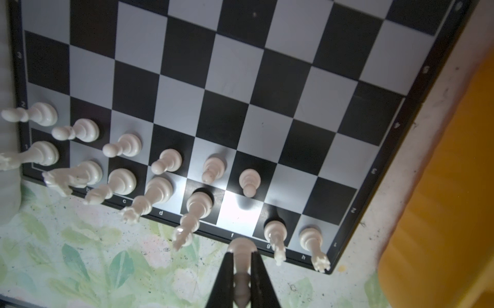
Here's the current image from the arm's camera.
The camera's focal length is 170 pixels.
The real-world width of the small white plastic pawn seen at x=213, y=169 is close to 1.5 cm.
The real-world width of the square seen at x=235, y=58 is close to 3.2 cm.
